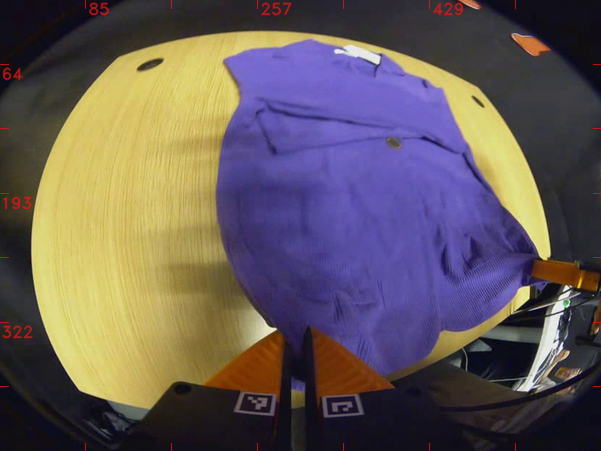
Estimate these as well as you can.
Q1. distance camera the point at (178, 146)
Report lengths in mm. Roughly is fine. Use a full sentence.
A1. In camera coordinates, the point at (178, 146) has a depth of 243 mm.

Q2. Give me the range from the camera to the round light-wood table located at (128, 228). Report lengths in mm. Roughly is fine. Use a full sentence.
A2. The round light-wood table located at (128, 228) sits 214 mm from the camera.

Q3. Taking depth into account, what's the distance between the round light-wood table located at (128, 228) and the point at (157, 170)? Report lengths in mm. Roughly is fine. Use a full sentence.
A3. As the crow flies, the round light-wood table located at (128, 228) to the point at (157, 170) is 85 mm.

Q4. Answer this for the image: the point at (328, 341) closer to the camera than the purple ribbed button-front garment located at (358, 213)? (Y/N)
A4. Y

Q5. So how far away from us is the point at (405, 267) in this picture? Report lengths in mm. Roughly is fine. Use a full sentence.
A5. From where the picture was taken, the point at (405, 267) is about 276 mm away.

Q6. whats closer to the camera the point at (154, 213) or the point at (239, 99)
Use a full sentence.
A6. Between the point at (239, 99) and the point at (154, 213), the nearer to the camera turns out to be the point at (154, 213).

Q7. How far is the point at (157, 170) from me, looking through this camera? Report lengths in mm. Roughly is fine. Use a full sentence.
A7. Seen from the camera, the point at (157, 170) lies at a depth of 233 mm.

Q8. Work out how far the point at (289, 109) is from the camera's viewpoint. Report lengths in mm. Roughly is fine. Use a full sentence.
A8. From where the picture was taken, the point at (289, 109) is about 284 mm away.

